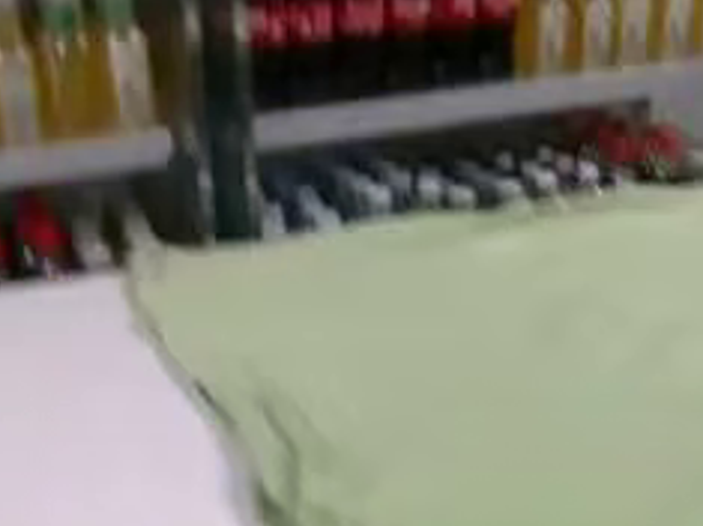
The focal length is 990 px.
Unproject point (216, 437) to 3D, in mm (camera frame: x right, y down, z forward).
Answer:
(-50, 65, 359)

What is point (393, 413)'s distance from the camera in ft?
1.23

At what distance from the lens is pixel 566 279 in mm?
480

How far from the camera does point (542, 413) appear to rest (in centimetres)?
37.8

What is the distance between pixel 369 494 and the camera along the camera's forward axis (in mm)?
326

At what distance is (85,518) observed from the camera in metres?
0.31

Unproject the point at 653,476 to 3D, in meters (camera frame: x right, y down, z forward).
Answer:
(0.103, 0.074, 0.343)

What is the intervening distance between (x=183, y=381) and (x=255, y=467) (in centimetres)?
7.0

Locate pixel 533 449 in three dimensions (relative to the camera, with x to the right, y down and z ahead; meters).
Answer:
(0.065, 0.067, 0.356)

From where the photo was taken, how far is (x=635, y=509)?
12.86 inches

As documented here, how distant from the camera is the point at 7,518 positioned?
1.020 feet

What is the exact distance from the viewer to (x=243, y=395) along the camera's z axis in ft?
1.25

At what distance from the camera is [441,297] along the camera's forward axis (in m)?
0.46
